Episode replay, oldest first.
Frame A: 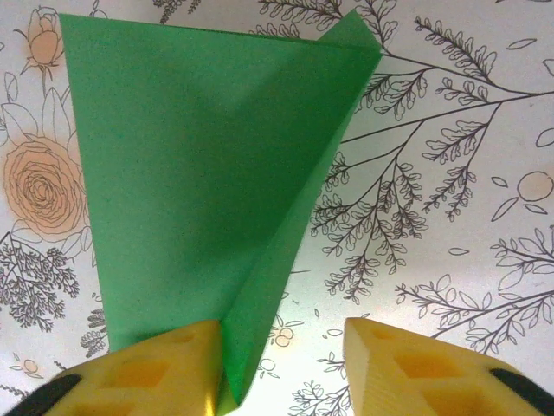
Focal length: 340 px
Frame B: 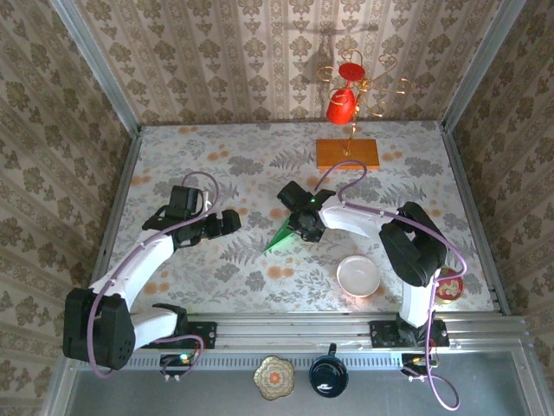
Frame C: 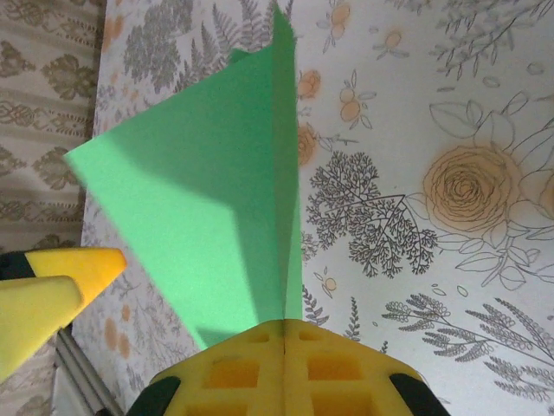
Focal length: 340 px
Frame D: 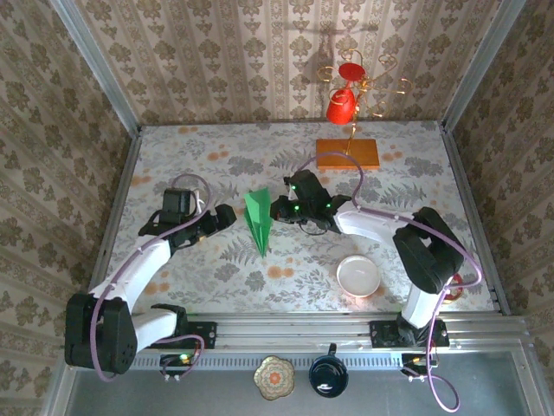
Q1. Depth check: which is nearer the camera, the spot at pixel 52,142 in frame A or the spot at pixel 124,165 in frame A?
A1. The spot at pixel 124,165 in frame A is closer.

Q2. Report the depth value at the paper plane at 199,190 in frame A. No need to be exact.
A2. Its depth is about 10 cm.

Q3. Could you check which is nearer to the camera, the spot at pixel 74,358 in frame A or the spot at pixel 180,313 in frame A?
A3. the spot at pixel 180,313 in frame A

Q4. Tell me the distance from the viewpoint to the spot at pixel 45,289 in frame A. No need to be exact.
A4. Maybe 15 cm.

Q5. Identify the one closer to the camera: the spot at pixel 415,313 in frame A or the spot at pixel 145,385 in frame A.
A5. It looks like the spot at pixel 145,385 in frame A is nearer.

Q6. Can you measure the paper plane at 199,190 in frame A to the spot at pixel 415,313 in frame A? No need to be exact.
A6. Approximately 8 cm.

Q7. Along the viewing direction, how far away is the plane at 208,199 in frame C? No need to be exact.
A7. Somewhere near 11 cm.

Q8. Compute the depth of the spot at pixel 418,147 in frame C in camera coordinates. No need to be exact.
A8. I'd estimate 17 cm.

